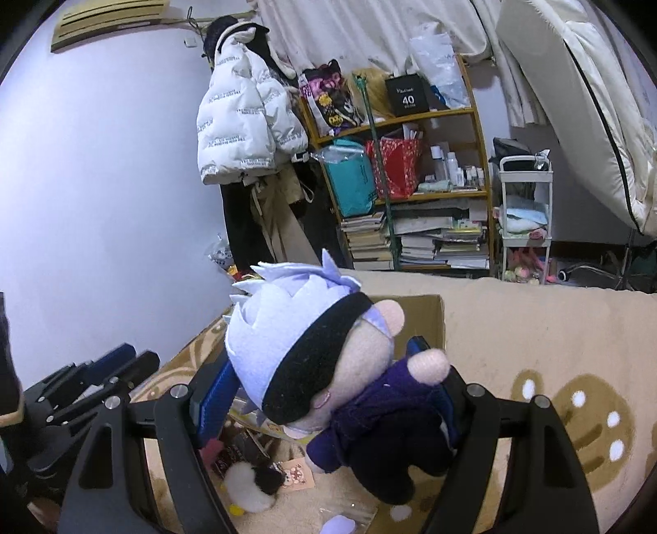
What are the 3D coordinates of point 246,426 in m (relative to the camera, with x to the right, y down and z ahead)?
(-0.103, 0.197, 0.270)

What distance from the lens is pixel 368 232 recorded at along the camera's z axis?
43.33 inches

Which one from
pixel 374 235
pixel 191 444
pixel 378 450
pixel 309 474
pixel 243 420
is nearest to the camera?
pixel 191 444

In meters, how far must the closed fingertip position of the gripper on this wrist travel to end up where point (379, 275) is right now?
0.417

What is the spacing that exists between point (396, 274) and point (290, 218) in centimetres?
74.8

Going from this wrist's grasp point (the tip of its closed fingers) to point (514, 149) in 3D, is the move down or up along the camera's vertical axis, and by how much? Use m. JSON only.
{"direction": "up", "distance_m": 0.425}

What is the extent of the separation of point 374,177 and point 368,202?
10.8 centimetres

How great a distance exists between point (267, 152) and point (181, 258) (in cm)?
68.2

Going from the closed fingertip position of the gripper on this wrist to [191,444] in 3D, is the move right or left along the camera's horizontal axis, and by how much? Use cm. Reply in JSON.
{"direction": "left", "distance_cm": 3.8}

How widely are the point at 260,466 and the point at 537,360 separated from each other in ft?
1.192

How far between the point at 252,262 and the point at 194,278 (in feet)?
1.090

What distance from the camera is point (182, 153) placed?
103.7cm

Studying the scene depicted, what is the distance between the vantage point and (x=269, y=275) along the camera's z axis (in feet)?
0.321

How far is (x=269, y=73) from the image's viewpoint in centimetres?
81.9

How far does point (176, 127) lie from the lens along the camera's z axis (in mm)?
986

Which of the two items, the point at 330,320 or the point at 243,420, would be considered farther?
the point at 243,420

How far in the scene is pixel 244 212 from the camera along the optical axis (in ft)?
3.520

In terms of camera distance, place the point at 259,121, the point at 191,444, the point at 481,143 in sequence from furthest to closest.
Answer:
the point at 259,121 → the point at 481,143 → the point at 191,444

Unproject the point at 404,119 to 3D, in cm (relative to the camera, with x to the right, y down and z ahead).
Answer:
(29.0, -57.5, 79.7)

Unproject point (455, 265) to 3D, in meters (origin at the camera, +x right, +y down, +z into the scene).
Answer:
(0.556, -0.031, 0.999)

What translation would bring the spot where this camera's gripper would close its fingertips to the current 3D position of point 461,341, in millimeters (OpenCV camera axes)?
(186, 60, 179)

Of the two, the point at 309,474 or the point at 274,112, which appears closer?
the point at 309,474

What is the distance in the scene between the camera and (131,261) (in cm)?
90.8

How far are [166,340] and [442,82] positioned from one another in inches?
64.80

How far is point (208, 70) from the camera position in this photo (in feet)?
3.402

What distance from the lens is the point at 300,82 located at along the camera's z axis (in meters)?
0.839

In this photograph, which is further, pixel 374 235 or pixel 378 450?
pixel 374 235
